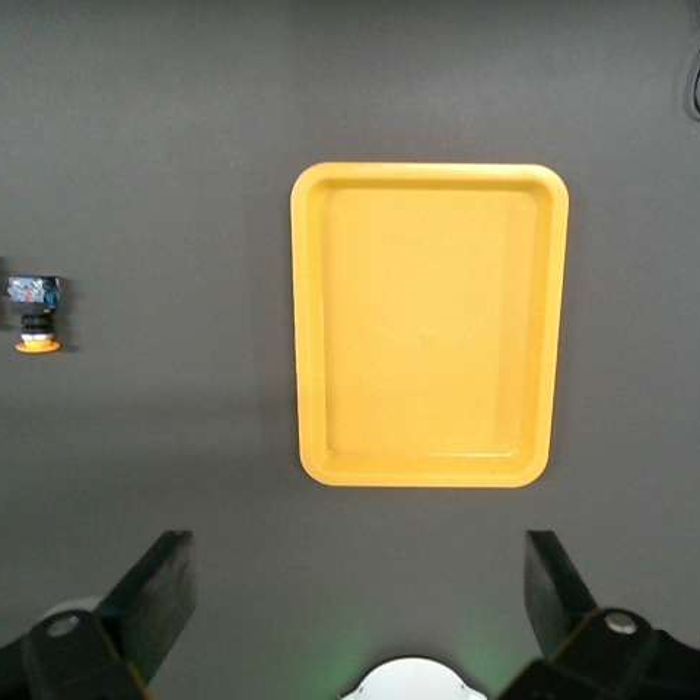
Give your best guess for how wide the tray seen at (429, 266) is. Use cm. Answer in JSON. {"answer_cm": 26.5}
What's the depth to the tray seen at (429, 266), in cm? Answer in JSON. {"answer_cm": 58.0}
